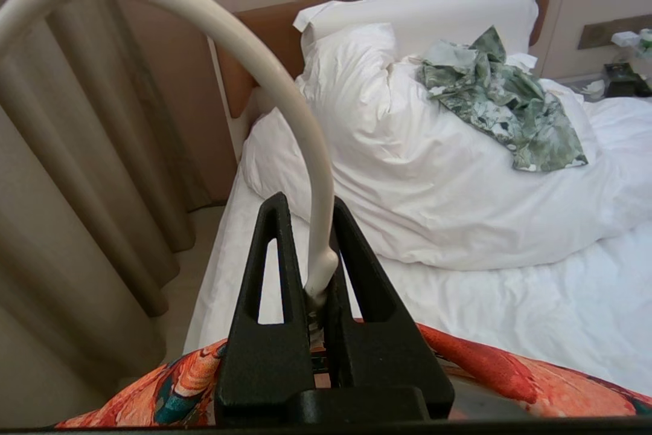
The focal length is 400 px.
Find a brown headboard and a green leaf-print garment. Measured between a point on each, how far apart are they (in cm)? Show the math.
Brown headboard: pixel (267, 20), depth ≈ 143.5 cm
Green leaf-print garment: pixel (487, 91), depth ≈ 88.0 cm
Gap across the image ≈ 66.6 cm
Depth gap = 143.5 - 88.0 = 55.5 cm
Straight-line distance = √(gap across the image² + depth gap²) = √(66.6² + 55.5²) = 86.7 cm
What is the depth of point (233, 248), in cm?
115.7
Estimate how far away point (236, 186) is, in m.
1.402
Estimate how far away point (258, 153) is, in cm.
126.0
